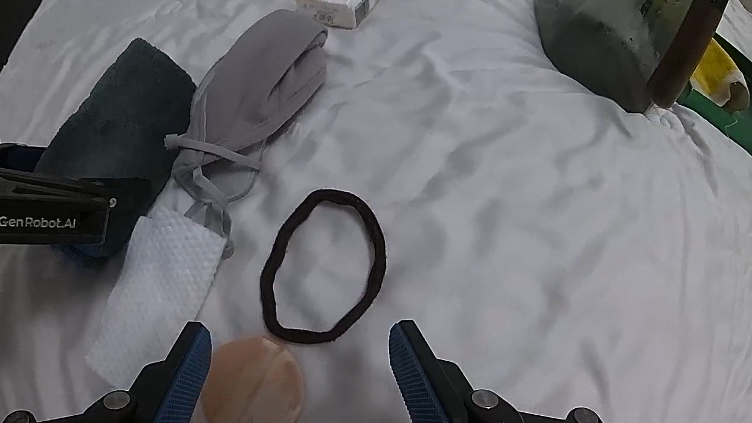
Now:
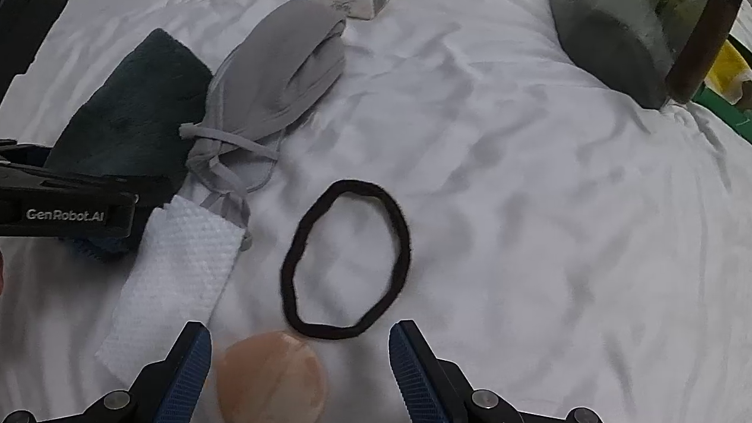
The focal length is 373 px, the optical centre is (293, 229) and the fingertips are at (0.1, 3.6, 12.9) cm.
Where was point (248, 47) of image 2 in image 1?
[231, 58]
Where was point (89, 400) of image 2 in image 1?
[84, 401]
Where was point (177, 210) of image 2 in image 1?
[161, 219]
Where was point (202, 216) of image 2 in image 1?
[185, 226]
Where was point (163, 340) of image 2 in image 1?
[150, 345]
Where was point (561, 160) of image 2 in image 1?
[538, 167]
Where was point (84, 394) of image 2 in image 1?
[76, 397]
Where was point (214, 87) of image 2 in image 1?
[198, 98]
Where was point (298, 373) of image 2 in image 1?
[277, 377]
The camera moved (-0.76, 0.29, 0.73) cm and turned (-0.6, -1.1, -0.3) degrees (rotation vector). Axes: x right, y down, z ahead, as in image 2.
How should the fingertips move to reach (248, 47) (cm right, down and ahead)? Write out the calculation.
Same point in image 1: (231, 58)
Lens distortion: too large to triangulate
Depth by eye: about 20.4 cm
Right of the camera: about -2.7 cm
Down from the camera: about -10.9 cm
From the fingertips = (right, down, depth) - fingertips = (-2.7, -10.9, 20.4) - (0.1, 3.6, 12.9) = (-2.8, -14.5, 7.5) cm
Is that point where the fingertips would close? no
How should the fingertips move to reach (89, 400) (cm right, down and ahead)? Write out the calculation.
Same point in image 1: (84, 401)
Lens distortion: too large to triangulate
Depth by eye: about 17.1 cm
Right of the camera: about -11.5 cm
Down from the camera: about 9.7 cm
From the fingertips = (right, down, depth) - fingertips = (-11.5, 9.7, 17.1) - (0.1, 3.6, 12.9) = (-11.6, 6.1, 4.2) cm
Is that point where the fingertips would close? no
